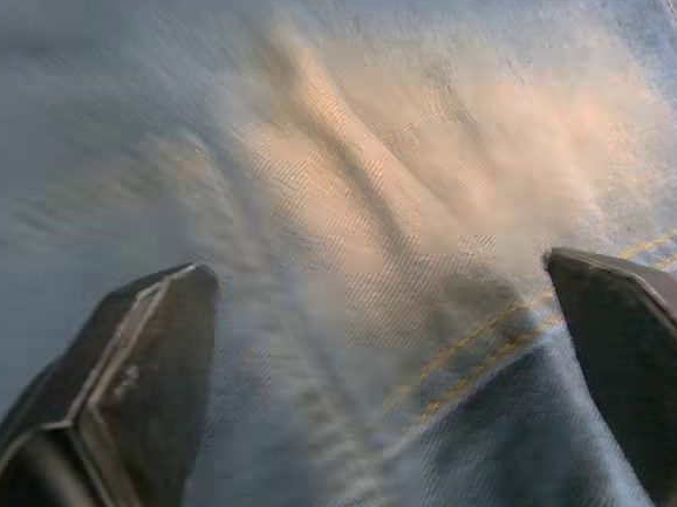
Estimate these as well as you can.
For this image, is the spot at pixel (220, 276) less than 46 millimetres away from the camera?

No.

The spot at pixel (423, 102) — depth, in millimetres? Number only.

139

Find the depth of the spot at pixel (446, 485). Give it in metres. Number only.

0.094

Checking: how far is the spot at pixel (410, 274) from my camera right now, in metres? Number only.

0.109

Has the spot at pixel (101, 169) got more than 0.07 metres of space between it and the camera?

Yes.

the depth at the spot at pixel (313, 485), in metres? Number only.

0.091

